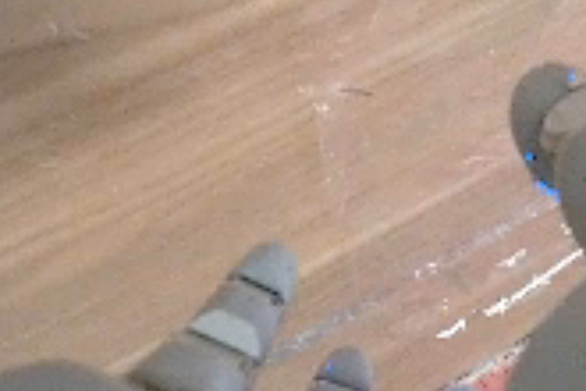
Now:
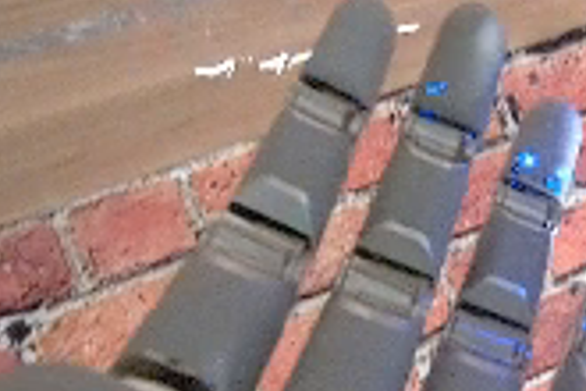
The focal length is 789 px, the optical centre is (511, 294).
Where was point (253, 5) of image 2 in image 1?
[435, 281]
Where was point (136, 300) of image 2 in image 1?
out of view
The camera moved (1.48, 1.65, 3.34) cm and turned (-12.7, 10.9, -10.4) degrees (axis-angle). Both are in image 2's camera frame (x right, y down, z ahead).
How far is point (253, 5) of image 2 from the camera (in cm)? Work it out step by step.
Same point in image 1: (435, 281)
Lens distortion: small, but non-square pixels can throw off triangulation
Depth by eye ≈ 46.2 cm
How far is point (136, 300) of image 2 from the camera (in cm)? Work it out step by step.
Same point in image 1: out of view, so can't triangulate
Depth by eye ≈ 63.8 cm
